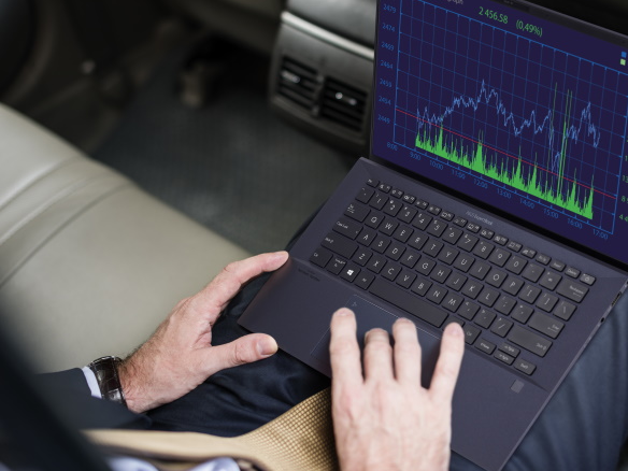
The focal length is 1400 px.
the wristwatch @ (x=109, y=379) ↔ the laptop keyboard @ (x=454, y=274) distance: 39 centimeters.
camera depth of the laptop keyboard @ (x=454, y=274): 147 centimeters.
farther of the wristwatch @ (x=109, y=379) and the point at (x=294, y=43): The point at (x=294, y=43).
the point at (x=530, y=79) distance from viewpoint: 141 centimeters.
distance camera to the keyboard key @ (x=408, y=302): 147 centimeters.
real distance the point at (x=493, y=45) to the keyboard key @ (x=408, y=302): 28 centimeters.
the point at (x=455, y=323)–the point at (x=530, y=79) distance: 26 centimeters.
